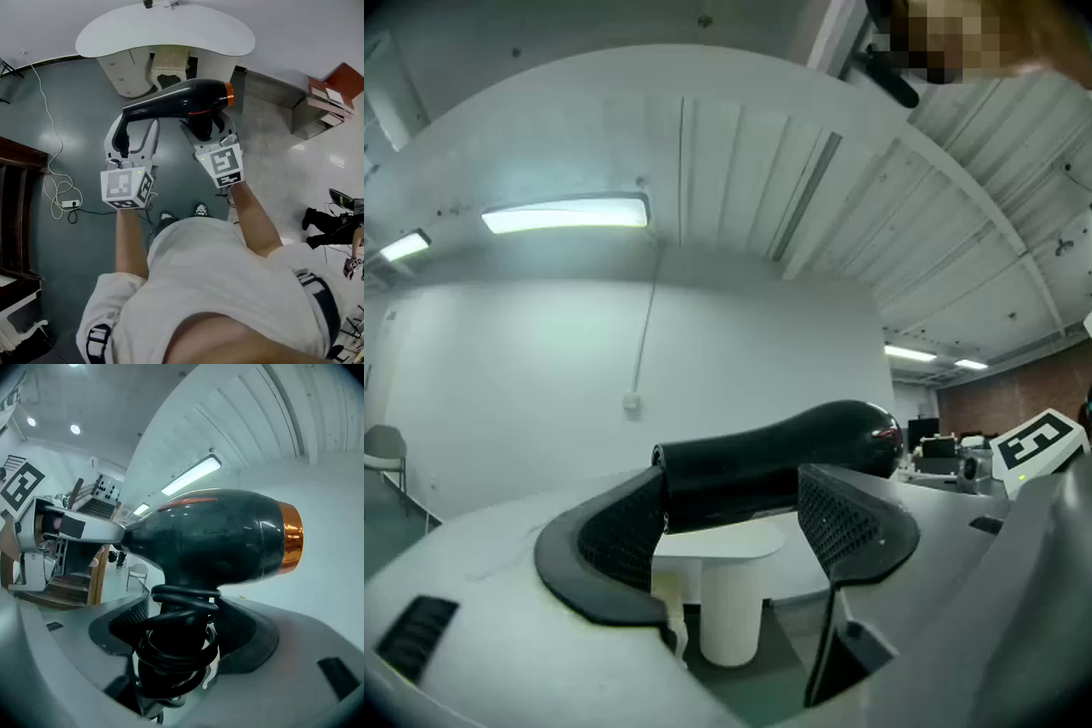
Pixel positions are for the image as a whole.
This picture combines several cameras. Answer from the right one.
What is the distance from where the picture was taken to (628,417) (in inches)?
45.65

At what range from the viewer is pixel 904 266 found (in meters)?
1.488

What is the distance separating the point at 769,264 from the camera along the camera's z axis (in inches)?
64.47

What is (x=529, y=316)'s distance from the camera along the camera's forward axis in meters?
1.212

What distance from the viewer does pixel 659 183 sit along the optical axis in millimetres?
1070

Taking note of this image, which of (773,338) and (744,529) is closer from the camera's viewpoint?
(744,529)

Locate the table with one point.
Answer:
(719, 548)

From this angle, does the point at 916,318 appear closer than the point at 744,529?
No

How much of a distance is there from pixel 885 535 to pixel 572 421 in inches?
57.49

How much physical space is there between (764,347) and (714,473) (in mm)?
1345

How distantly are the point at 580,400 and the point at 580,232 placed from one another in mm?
1360

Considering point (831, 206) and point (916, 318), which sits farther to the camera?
point (916, 318)

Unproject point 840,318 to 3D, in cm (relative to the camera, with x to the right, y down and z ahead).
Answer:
(89.6, -36.0, 159.9)

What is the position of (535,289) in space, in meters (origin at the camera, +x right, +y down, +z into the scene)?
(-1.476, -0.576, 1.269)

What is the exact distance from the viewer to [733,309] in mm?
1462

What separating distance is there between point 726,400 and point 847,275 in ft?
5.112

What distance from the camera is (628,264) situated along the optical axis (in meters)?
1.438

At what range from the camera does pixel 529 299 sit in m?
1.243
